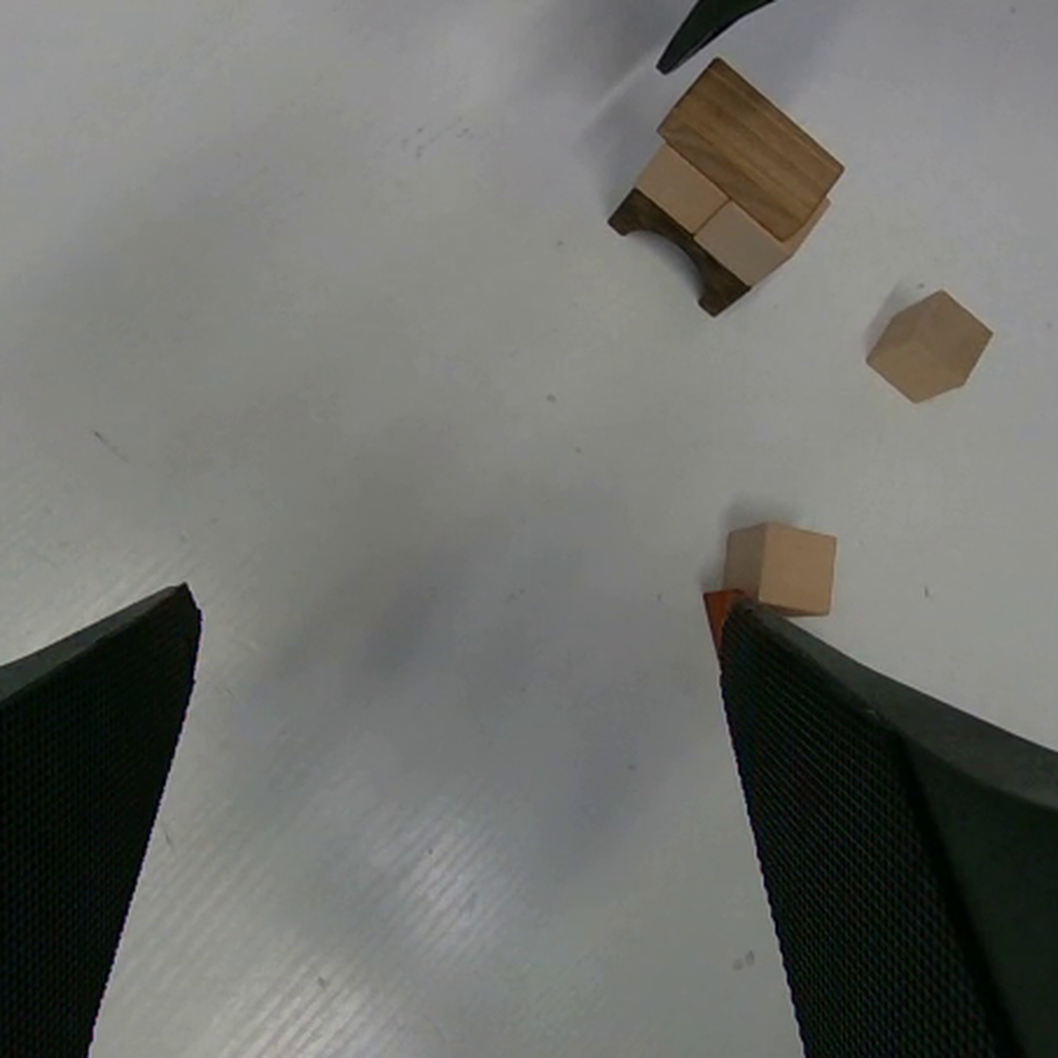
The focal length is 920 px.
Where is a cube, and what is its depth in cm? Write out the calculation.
Location: (781, 566)
Endpoints: (727, 564), (832, 574)
Span in pixels = √((832 − 727)² + (574 − 564)²) = 105 px
Real span ≈ 3.8 cm
Distance from the camera = focal length × real span ÷ span in pixels = 920 × 3.8 ÷ 105 = 33.3 cm
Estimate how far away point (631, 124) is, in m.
0.382
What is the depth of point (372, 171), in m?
0.351
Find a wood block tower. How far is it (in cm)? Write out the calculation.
Location: (734, 188)
Endpoints: (678, 246), (787, 117)
Span in pixels = √((787 − 678)² + (246 − 117)²) = 169 px
Real span ≈ 6.1 cm
Distance from the camera = focal length × real span ÷ span in pixels = 920 × 6.1 ÷ 169 = 33.2 cm
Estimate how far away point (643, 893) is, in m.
0.332
